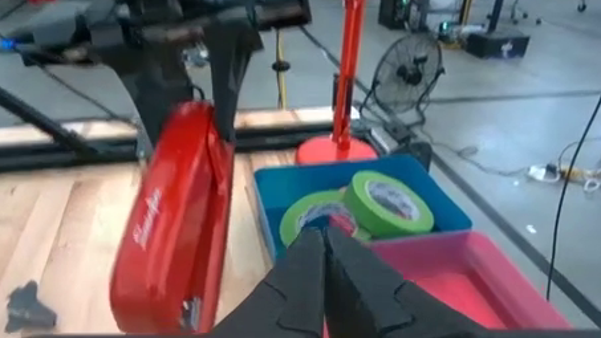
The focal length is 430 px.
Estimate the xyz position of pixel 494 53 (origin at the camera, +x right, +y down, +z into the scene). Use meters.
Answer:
(1.931, -1.154, 4.365)

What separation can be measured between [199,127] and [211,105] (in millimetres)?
29

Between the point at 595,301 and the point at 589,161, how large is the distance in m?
1.292

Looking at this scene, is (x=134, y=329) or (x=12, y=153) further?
(x=12, y=153)

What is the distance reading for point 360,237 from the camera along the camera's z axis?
53.7 cm

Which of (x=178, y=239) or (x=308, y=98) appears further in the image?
(x=308, y=98)

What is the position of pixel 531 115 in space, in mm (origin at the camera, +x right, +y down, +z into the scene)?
(1680, -387, 3190)

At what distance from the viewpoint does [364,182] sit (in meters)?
0.585

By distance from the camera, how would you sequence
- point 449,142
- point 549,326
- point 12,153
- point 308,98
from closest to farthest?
point 549,326 → point 12,153 → point 449,142 → point 308,98

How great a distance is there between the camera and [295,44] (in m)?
4.540

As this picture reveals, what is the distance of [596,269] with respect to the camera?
6.014 feet

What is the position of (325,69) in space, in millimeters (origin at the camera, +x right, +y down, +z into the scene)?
(219, -882, 3832)

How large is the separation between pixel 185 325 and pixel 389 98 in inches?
113.31

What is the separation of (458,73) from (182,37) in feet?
13.168

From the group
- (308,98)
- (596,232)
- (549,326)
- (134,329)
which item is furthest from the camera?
(308,98)

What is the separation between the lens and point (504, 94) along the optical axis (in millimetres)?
3531

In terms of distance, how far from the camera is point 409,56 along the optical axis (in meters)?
2.828

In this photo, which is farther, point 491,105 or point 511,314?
point 491,105

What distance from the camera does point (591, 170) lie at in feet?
8.370

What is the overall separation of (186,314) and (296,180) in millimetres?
429

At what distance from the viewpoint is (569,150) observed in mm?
2765

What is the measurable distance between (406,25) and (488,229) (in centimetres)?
360.8

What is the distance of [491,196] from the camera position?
226.5cm
